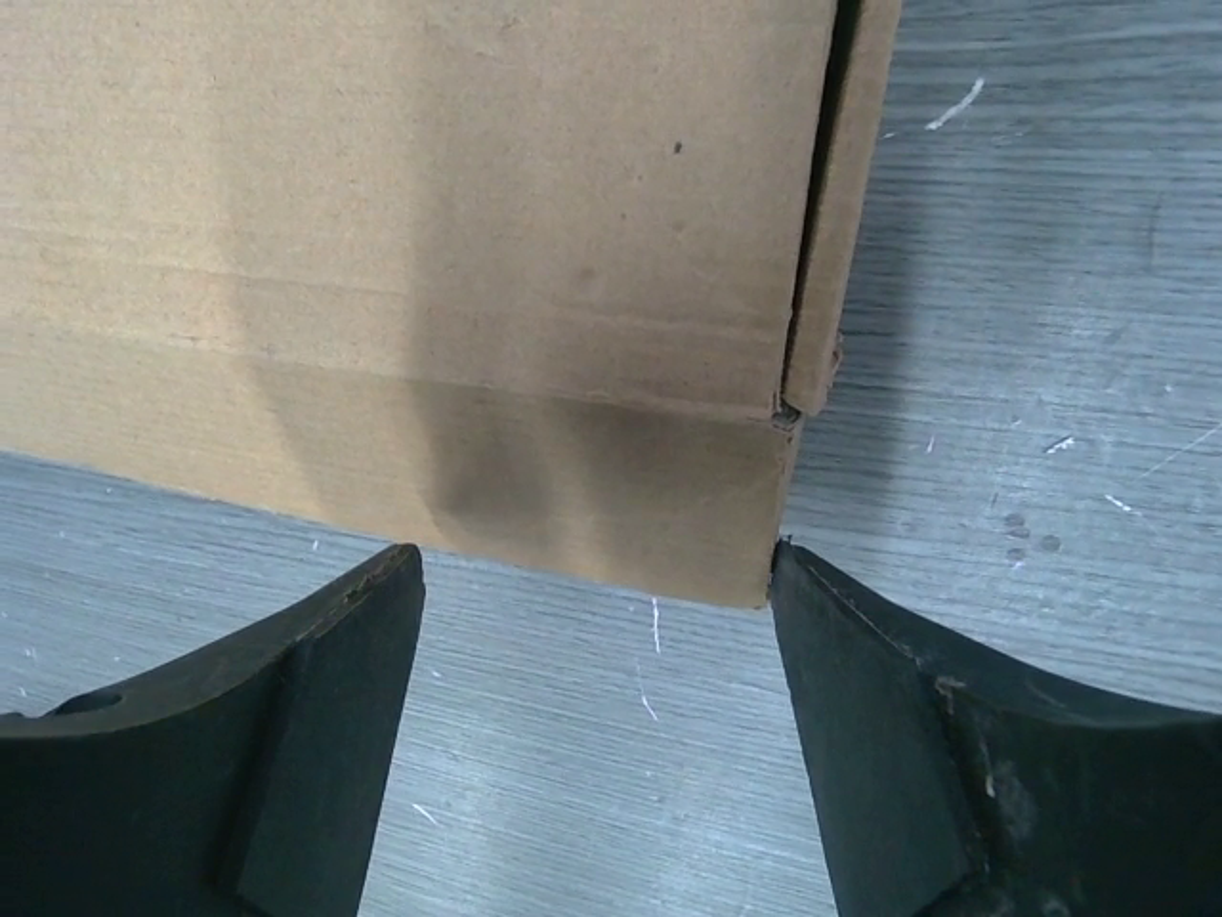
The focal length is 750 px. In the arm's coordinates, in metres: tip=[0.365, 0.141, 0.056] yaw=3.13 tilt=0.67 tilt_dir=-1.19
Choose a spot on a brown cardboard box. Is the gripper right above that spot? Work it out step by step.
Brown cardboard box: at (478, 277)
Going straight down, the gripper lands at: (589, 557)
Offset right in the picture ~ -0.010 m
Offset up in the picture ~ 0.054 m
Picture right, in the arm's axes = (cos(yaw), sin(yaw)) = (cos(3.13), sin(3.13)) = (-1.000, 0.012)
Picture up, in the arm's axes = (-sin(yaw), cos(yaw)) = (-0.012, -1.000)
Move = offset right * picture right + offset up * picture up = -0.010 * (-1.000, 0.012) + 0.054 * (-0.012, -1.000) = (0.009, -0.054) m
Target = tip + move = (0.365, 0.141) + (0.009, -0.054) = (0.374, 0.087) m
Distance to move = sqrt(0.009**2 + (-0.054)**2) = 0.055 m
Lined up (within 0.02 m)? 0.055 >= 0.02, so no
